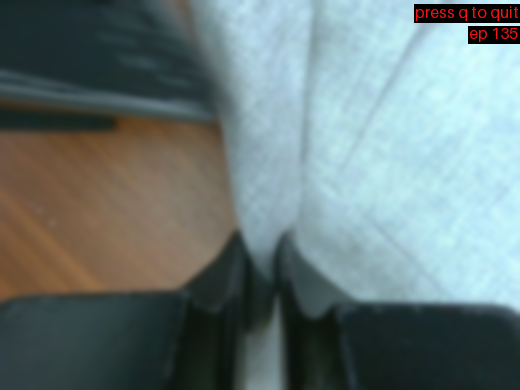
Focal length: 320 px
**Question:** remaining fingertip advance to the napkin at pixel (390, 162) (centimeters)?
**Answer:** 3.0 cm.

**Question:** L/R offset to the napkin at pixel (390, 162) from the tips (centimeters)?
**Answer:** Right: 6.1 cm.

